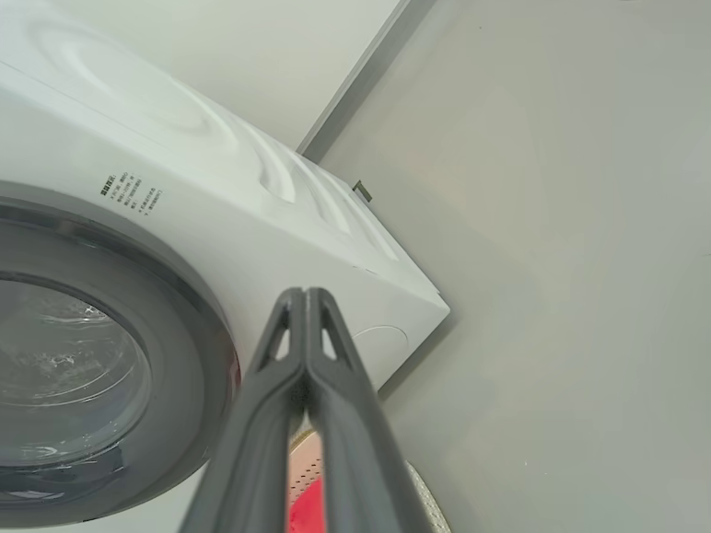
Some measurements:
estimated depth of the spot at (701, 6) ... 0.527 m
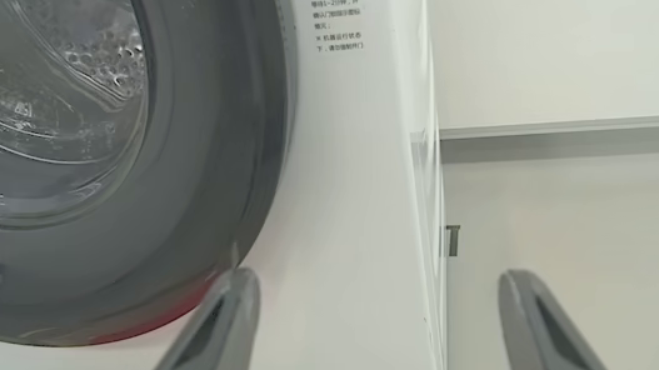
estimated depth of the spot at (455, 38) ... 0.900 m
